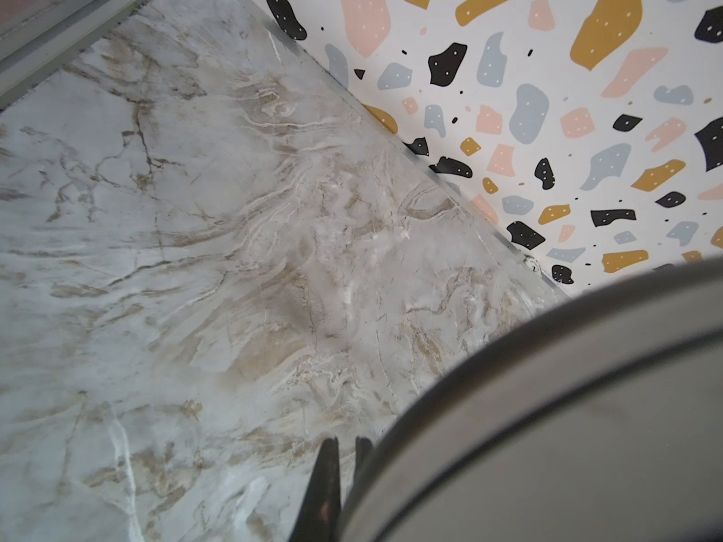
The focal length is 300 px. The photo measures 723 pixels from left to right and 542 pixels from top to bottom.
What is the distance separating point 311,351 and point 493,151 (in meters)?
0.307

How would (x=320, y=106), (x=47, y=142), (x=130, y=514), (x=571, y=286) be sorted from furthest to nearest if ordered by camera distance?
(x=571, y=286), (x=320, y=106), (x=47, y=142), (x=130, y=514)

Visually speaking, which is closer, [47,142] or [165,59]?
[47,142]

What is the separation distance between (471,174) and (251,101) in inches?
10.94

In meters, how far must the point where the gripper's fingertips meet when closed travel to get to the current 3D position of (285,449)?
0.155

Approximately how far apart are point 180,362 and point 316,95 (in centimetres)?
27.2

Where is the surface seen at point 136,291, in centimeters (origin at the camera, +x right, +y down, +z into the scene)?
(-15.2, 1.3, 20.0)

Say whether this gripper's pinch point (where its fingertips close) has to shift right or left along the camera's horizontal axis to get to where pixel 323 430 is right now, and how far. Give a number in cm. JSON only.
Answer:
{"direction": "left", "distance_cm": 2.7}

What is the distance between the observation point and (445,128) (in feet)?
1.224

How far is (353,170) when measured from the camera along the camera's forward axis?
0.325m

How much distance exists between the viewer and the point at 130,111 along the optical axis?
22.9cm

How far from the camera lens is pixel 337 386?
9.96 inches

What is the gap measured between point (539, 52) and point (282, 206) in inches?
10.48

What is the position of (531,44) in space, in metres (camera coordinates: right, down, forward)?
(0.151, -0.189, 0.287)

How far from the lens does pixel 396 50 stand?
327 millimetres

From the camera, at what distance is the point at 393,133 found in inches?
15.76

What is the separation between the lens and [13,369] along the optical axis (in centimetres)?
16.1

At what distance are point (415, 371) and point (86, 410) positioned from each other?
250 mm

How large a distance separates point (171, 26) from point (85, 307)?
23.0cm

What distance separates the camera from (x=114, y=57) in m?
0.233

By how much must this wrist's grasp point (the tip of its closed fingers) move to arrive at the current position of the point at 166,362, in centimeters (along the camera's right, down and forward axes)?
(-12.7, 0.2, 10.6)

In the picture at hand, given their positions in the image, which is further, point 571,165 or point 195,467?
point 571,165

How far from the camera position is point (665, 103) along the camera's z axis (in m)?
0.289

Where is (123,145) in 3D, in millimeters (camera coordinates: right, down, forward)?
(-174, -85, 220)

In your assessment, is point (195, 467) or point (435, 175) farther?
point (435, 175)

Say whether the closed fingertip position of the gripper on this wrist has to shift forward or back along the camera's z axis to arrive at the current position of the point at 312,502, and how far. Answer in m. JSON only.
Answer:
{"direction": "back", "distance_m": 0.025}

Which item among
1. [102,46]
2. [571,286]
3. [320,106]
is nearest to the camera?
[102,46]
